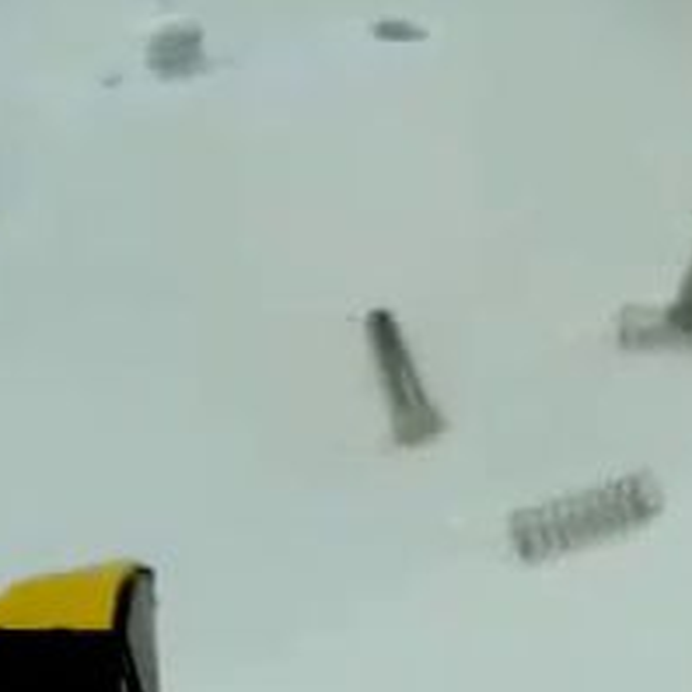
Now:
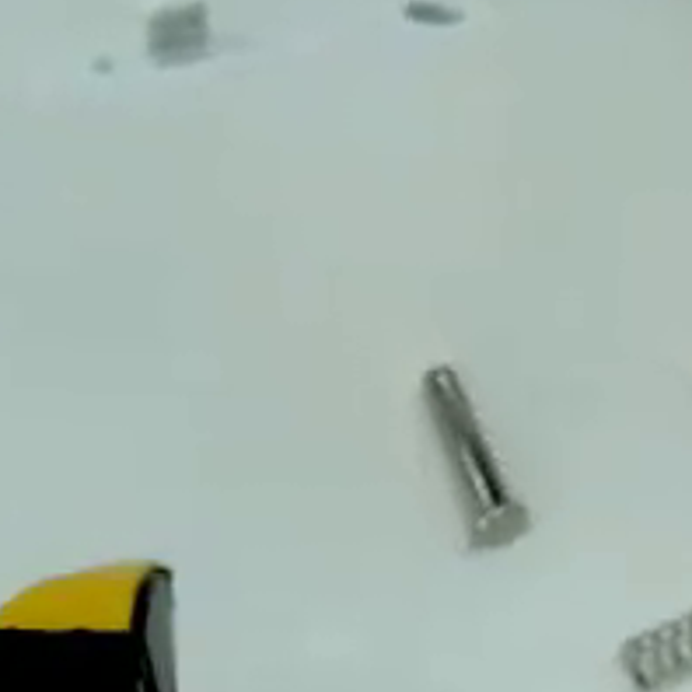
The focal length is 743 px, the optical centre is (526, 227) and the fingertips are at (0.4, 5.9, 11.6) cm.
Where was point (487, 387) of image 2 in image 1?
[421, 328]
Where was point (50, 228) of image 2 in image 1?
[68, 214]
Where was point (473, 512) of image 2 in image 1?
[400, 416]
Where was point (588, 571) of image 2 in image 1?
[490, 466]
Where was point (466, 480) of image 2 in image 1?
[398, 391]
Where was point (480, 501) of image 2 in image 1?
[407, 408]
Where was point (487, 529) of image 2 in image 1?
[410, 429]
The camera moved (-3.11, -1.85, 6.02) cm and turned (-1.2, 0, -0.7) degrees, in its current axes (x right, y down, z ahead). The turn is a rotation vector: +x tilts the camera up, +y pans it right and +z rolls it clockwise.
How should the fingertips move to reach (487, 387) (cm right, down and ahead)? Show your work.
In image 1: (421, 328)
Lens distortion: small
Corrected for the turn = (421, 328) rotated by (1.2, 0, 0.7) degrees = (420, 311)
Shift in y = 311 - 387 = -76 px
Pixels from centre = 311 - 227 = 84 px
Depth = (focal length * move down - pixels from centre * move ahead) / shift = (743 * (-1.85) - 84 * 6.02) / (-76) = (-1374.55 - 505.68) / (-76) = -1880.23 / (-76) = 24.7 cm
Right of the camera = (x - centre x) * depth / focal length = (487 - 526) * 24.7 / 743 = -1.3 cm
Down from the camera = (y - centre y) * depth / focal length = (387 - 227) * 24.7 / 743 = 5.3 cm
From the fingertips = (right, down, depth) - fingertips = (-1.3, 5.3, 24.7) - (0.4, 5.9, 11.6) = (-1.7, -0.6, 13.1) cm
Between the fingers? no
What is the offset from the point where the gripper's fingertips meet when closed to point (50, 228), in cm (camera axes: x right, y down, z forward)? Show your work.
In image 1: (68, 214)
Lens distortion: too large to triangulate
Depth: about 25.4 cm
Right of the camera: about -19.1 cm
Down from the camera: about 0.1 cm
From the fingertips = (right, down, depth) - fingertips = (-19.1, 0.1, 25.4) - (0.4, 5.9, 11.6) = (-19.5, -5.8, 13.8) cm
Between the fingers? no
